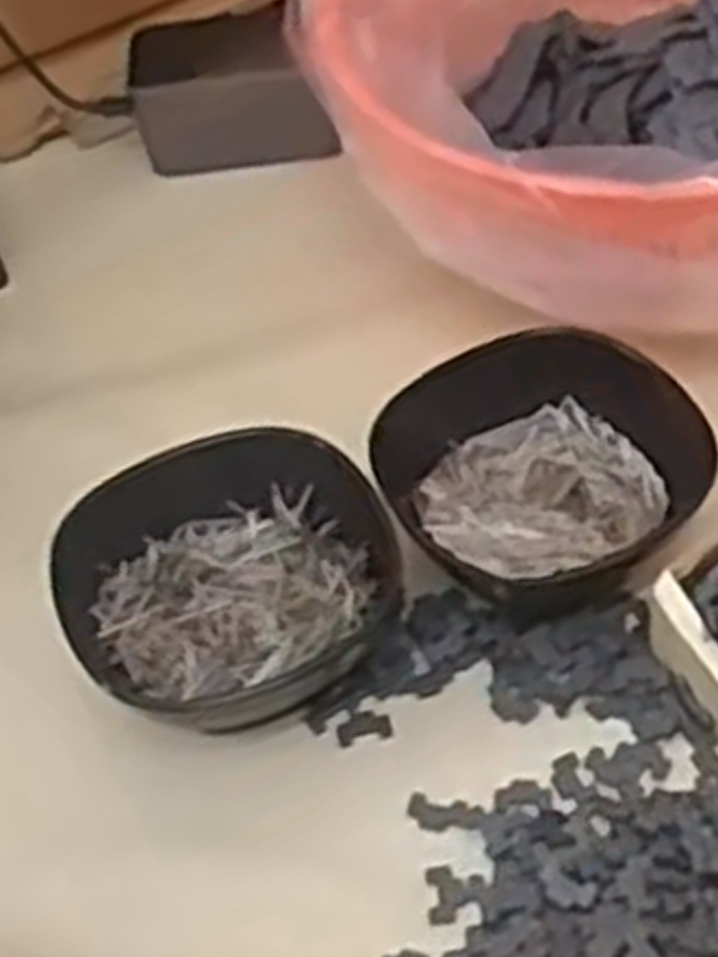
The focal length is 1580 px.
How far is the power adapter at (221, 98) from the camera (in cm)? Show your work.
Opposite edges: (135, 123), (311, 86)
Actual size ≈ 8.3 cm
Size in pixels = √((311 - 135)² + (123 - 86)²) = 180 px
Distance = focal length · actual size / size in pixels = 1580 · 8.3 / 180 = 72.9 cm
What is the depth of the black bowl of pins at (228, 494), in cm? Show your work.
Opposite edges: (48, 579), (403, 579)
Actual size ≈ 12.0 cm
Size in pixels = 403 - 48 = 355 px
Distance = focal length · actual size / size in pixels = 1580 · 12.0 / 355 = 53.4 cm
